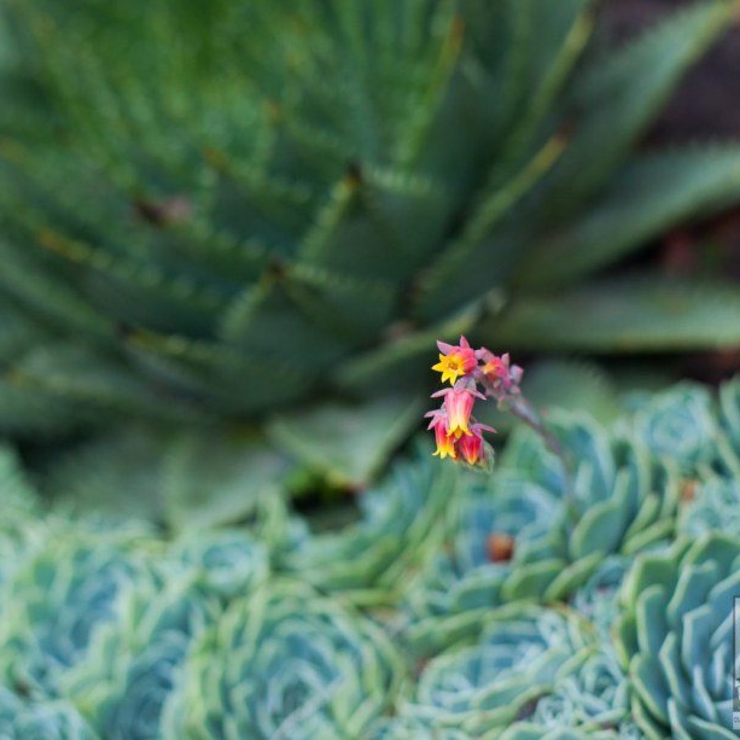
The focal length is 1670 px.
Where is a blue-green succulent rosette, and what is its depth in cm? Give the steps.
Position in the image: (541, 529)
Edges: (406, 625), (650, 456)
Size in the image = √((650 − 406)² + (625 − 456)²) = 297 px
Physical size ≈ 12.7 cm
Depth = focal length × physical size / size in the image = 1670 × 12.7 / 297 = 71.4 cm
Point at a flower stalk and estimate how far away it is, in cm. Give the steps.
Position in the image: (461, 407)
Edges: (437, 342), (577, 516)
Size in the image = √((577 − 437)² + (516 − 342)²) = 223 px
Physical size ≈ 8.1 cm
Depth = focal length × physical size / size in the image = 1670 × 8.1 / 223 = 60.7 cm
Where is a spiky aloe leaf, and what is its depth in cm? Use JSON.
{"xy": [648, 318], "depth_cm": 86.5}
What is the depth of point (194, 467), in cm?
86.3
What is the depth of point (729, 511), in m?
0.683
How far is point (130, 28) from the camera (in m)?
0.931
